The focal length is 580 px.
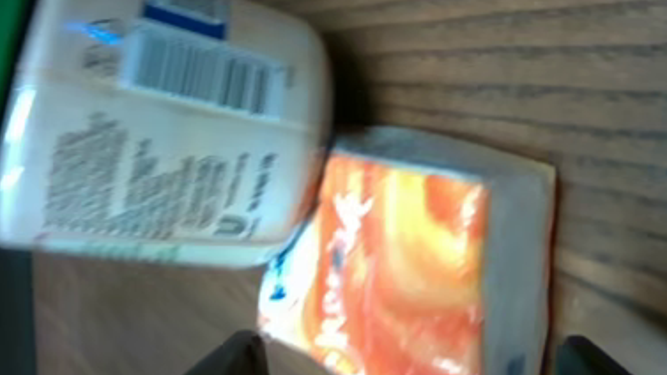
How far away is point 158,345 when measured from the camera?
275 millimetres

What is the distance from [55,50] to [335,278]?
0.07 m

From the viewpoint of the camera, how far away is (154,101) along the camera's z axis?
0.11m

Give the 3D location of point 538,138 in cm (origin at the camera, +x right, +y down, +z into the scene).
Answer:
(4.2, -1.0, 11.2)

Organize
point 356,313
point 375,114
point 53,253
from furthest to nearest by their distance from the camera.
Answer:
point 53,253
point 375,114
point 356,313

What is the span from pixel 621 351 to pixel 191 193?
9.1 cm

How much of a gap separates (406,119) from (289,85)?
0.103 ft

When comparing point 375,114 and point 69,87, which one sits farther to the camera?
point 375,114

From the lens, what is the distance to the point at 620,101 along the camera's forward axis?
98 millimetres

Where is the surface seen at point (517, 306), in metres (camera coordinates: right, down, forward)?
(0.035, 0.023, 0.106)

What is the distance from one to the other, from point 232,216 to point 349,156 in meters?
0.03

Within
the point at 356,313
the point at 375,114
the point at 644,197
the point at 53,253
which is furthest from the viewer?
the point at 53,253

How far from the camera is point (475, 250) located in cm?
9.7

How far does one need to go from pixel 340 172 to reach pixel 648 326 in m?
0.07

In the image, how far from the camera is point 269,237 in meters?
0.14

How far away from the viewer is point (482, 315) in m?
0.10

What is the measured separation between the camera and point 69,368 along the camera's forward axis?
0.39 meters

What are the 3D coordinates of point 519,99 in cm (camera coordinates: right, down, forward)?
(3.9, -1.8, 11.4)

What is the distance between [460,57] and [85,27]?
2.93 inches

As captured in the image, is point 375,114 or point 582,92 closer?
point 582,92

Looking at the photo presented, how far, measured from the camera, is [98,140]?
11.2cm

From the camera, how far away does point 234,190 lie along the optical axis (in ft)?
0.41

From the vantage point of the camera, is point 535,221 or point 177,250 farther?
point 177,250
